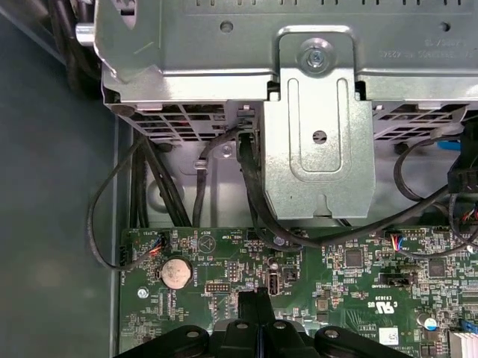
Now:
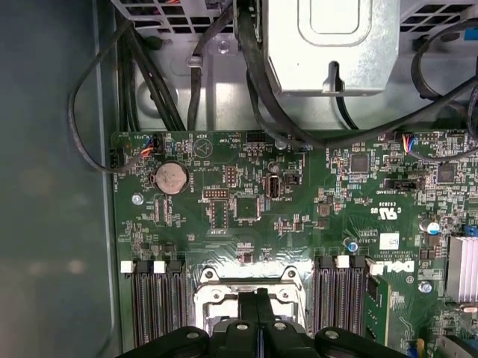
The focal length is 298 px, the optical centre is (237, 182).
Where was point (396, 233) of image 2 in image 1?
[395, 328]
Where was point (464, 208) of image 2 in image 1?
[459, 302]
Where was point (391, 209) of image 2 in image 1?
[388, 303]
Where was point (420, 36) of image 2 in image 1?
[400, 142]
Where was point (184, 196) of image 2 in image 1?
[188, 290]
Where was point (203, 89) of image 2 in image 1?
[208, 186]
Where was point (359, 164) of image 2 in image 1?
[353, 259]
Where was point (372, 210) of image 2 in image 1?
[369, 304]
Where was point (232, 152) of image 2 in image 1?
[234, 248]
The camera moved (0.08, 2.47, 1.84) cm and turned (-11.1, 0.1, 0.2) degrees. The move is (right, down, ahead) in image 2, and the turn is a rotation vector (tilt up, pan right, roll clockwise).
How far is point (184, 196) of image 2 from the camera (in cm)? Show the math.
Same point in image 1: (188, 290)
Lens distortion: small
With the camera's turn undone = (188, 290) rotated by (11.1, -0.1, -0.2) degrees = (190, 228)
Disparity in y = 228 - 196 = 32 px
Pixels from centre = 228 - 182 = 46 px
Depth = (focal length · move down - pixels from centre · move ahead) / disparity = (298 · 2.47 - 46 · 1.84) / 32 = (736.06 - 84.64) / 32 = 651.42 / 32 = 20.4 cm
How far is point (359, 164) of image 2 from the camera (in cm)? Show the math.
Same point in image 1: (353, 259)
Lens distortion: small
With the camera's turn undone = (353, 259) rotated by (11.1, -0.1, -0.2) degrees = (349, 199)
Disparity in y = 199 - 164 = 35 px
Pixels from centre = 199 - 182 = 17 px
Depth = (focal length · move down - pixels from centre · move ahead) / disparity = (298 · 2.47 - 17 · 1.84) / 35 = (736.06 - 31.28) / 35 = 704.78 / 35 = 20.1 cm
